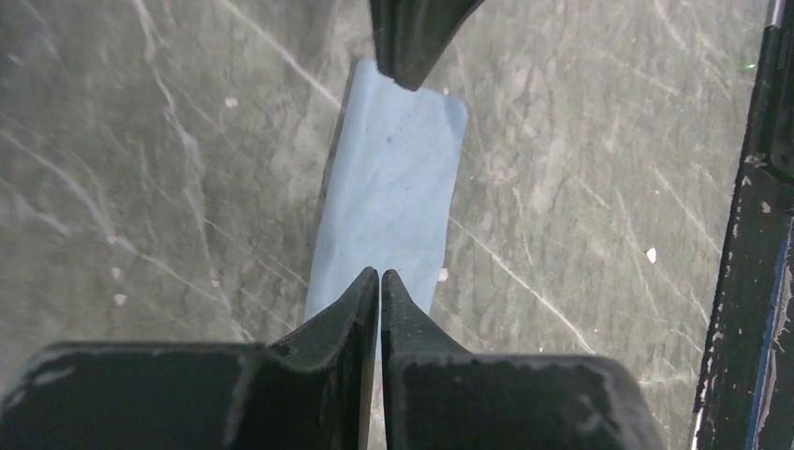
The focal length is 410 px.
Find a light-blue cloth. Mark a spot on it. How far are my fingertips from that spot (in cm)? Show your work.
Where the fingertips would meet: pixel (379, 275), depth: about 14.9 cm
Light-blue cloth: pixel (384, 219), depth: about 20.1 cm
Ahead = object depth - fingertip depth = 20.1 - 14.9 = 5.2 cm
Right of the fingertips: about 0.0 cm
Down from the fingertips: about -2.1 cm
Total distance = sqrt(ahead^2 + right^2 + down^2) = sqrt(5.2^2 + 0.0^2 + (-2.1)^2) = 5.6 cm
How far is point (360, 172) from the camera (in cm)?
19.6
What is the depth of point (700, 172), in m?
0.293
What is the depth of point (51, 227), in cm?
15.3
